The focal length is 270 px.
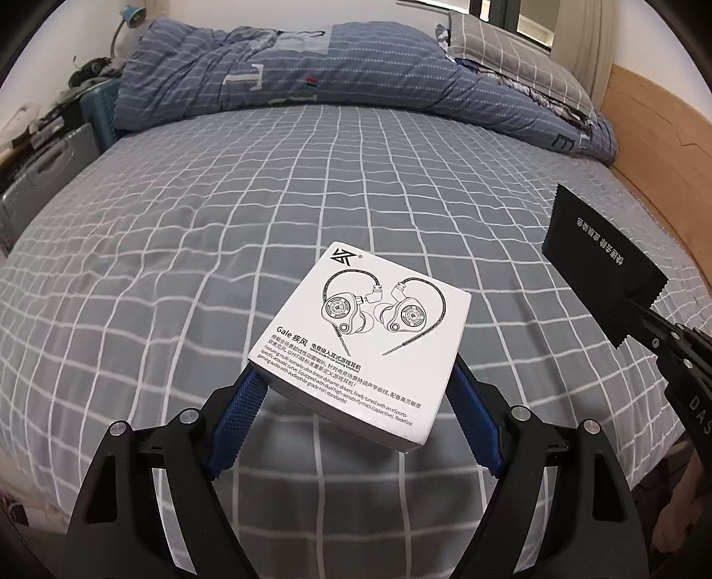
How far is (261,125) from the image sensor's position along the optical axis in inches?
21.06

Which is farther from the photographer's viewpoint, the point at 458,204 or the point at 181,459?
the point at 458,204

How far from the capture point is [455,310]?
0.360 ft

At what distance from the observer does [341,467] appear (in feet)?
0.43

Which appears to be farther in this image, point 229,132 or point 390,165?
point 229,132

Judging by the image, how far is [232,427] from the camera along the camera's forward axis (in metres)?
0.08

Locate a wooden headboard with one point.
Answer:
(659,147)

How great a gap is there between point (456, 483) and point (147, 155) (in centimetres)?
76.3

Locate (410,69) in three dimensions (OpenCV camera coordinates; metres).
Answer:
(0.161, -0.631, 0.572)

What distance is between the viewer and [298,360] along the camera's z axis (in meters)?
0.09

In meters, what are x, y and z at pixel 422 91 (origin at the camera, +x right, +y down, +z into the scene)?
(0.198, -0.582, 0.618)

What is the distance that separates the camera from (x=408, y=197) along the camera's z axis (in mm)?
322

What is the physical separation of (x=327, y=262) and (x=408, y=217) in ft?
0.65

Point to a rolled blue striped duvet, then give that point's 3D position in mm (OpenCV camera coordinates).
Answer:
(289, 76), at (-178, -606, 577)

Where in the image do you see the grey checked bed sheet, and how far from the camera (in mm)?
[214, 214], 272 mm

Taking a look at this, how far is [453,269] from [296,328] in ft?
0.61

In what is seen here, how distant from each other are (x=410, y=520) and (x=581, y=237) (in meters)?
0.21

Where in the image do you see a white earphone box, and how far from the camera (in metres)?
[361,343], 0.099 metres

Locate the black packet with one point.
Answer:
(596, 267)

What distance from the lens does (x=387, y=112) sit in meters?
0.66

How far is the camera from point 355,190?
32.5 cm

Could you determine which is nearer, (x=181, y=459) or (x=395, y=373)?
(x=181, y=459)
